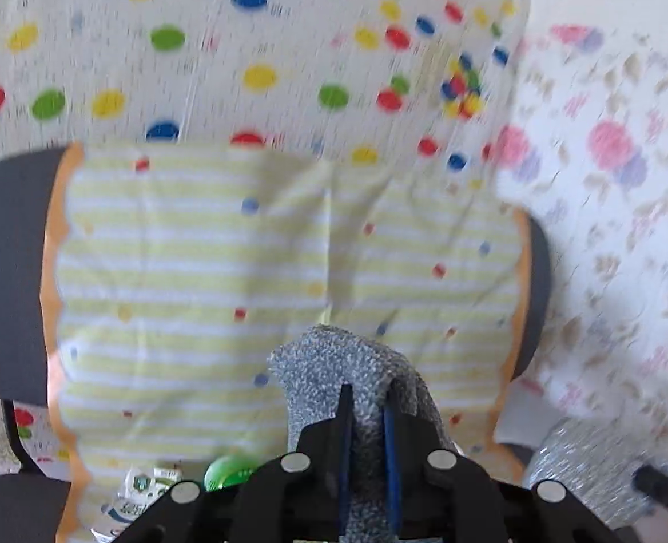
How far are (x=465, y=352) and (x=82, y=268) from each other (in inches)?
17.60

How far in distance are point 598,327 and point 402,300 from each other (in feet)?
1.616

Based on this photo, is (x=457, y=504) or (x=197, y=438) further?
(x=197, y=438)

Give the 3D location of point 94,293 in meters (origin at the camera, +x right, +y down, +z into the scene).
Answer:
(-0.225, 0.014, 0.273)

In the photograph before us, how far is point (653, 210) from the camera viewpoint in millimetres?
453

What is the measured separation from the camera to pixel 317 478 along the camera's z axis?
0.227 feet

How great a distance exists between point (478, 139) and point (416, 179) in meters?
0.404

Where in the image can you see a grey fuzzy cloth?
[333,363]

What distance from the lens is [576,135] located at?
589 mm

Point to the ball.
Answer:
[579, 466]

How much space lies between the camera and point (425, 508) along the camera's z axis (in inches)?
2.31

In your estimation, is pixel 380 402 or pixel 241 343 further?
pixel 241 343

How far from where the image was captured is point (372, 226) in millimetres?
367

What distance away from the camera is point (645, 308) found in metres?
0.468

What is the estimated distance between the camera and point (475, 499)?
5.5cm

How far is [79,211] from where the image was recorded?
0.891ft

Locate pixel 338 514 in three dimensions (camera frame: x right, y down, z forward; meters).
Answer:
(0.000, 0.049, 0.059)

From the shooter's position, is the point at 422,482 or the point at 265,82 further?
the point at 265,82

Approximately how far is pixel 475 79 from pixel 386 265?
1.793 feet
